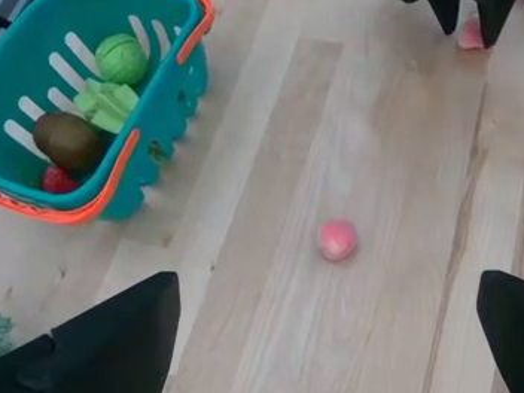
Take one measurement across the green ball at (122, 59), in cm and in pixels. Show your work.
Actual size ≈ 4.8 cm
Opposite edges: (96, 59), (146, 59)
Size in pixels = 146 − 96 = 50 px
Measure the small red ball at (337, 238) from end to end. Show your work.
Actual size ≈ 3.4 cm
Opposite edges: (337, 219), (337, 261)
Size in pixels = 261 − 219 = 42 px
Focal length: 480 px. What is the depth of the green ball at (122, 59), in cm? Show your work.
Depth = focal length × actual size / size in pixels = 480 × 4.8 / 50 = 46.1 cm
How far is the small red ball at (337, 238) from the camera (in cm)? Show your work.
Depth = focal length × actual size / size in pixels = 480 × 3.4 / 42 = 38.9 cm
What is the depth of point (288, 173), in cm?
43.9
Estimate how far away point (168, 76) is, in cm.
38.4
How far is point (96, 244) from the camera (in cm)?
43.7
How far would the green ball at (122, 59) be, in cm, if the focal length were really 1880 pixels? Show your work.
Depth = focal length × actual size / size in pixels = 1880 × 4.8 / 50 = 180.5 cm
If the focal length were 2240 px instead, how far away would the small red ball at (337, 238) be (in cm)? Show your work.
Depth = focal length × actual size / size in pixels = 2240 × 3.4 / 42 = 181.3 cm
